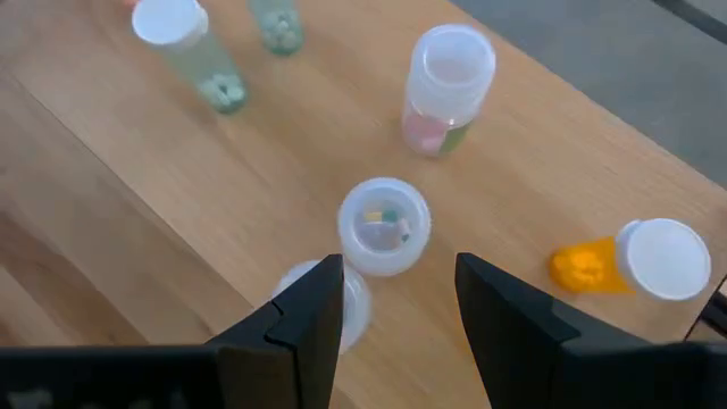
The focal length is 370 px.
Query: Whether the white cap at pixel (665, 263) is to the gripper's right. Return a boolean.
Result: true
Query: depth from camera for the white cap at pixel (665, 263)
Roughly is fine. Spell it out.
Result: five inches
